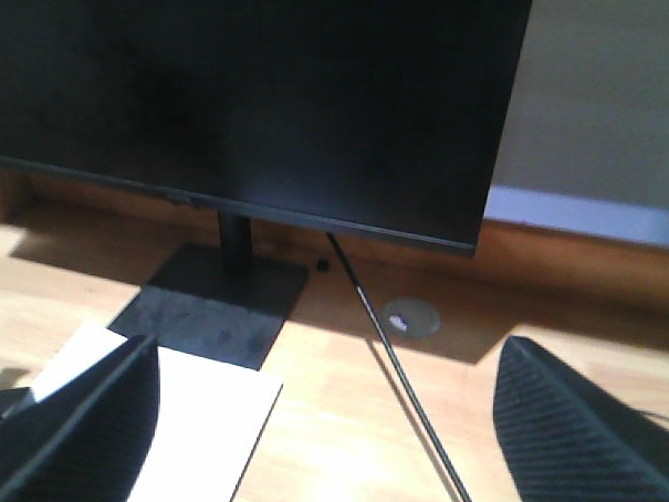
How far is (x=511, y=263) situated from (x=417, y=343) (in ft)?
0.519

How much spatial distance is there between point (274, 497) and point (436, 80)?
0.334 meters

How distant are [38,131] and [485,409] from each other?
19.59 inches

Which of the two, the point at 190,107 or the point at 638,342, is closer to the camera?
the point at 190,107

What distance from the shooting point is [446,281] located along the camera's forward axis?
25.67 inches

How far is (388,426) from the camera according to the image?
0.480 metres

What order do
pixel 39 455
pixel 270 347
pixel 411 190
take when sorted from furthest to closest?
pixel 270 347, pixel 411 190, pixel 39 455

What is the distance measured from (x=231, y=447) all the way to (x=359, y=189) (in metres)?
0.239

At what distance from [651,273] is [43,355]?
25.33 inches

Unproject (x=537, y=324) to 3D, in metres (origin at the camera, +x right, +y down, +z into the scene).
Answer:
(0.219, 0.079, 0.593)

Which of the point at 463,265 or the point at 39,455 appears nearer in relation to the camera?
the point at 39,455

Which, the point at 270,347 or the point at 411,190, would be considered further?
the point at 270,347

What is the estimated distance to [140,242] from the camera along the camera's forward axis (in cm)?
69.8

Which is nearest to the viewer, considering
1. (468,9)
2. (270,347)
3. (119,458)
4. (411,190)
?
(119,458)

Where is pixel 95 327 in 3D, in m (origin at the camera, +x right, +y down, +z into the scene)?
(-0.247, 0.080, 0.568)

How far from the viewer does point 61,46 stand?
1.532 ft

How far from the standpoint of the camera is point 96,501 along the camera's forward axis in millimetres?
91

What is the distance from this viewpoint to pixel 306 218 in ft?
1.556

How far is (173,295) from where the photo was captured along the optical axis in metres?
0.607

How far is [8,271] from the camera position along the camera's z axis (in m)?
0.636

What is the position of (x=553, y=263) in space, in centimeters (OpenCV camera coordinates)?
(24.8, 1.4, 62.2)

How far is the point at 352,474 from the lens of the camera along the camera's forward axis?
442 millimetres
